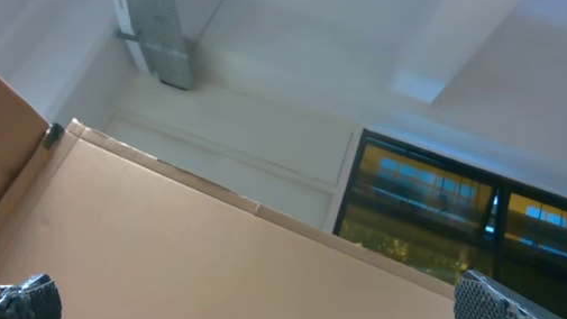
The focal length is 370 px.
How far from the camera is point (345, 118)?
299.2 centimetres

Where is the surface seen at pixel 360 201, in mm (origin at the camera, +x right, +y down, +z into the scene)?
(579, 318, 2771)

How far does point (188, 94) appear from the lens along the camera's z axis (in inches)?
121.85

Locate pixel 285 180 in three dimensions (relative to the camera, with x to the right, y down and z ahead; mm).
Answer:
(14, 161, 2827)

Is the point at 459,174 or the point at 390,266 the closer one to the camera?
the point at 390,266

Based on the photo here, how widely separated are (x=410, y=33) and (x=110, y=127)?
7.812ft

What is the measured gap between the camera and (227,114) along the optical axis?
303.5 centimetres

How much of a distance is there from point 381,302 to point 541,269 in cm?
239.5

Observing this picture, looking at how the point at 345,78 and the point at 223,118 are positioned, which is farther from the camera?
the point at 223,118

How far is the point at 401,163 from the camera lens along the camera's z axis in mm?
2905

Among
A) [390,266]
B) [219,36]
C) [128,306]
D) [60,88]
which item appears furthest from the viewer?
[219,36]

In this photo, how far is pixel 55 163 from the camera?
2.802 ft

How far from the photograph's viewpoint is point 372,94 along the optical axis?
2.727 metres

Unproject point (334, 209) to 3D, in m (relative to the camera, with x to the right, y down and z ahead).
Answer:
(0.372, 0.373, 2.733)

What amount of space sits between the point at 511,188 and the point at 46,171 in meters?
3.033

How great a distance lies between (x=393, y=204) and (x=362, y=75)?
98.8 cm

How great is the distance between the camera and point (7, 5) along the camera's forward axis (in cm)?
235.3

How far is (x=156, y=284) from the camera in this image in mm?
798

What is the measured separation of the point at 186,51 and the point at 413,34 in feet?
5.231

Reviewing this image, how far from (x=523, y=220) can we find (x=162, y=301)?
281.7cm

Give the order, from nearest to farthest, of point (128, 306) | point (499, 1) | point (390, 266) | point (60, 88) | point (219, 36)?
point (128, 306)
point (390, 266)
point (499, 1)
point (60, 88)
point (219, 36)

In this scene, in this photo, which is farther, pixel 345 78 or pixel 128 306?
pixel 345 78

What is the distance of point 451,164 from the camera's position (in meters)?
2.905
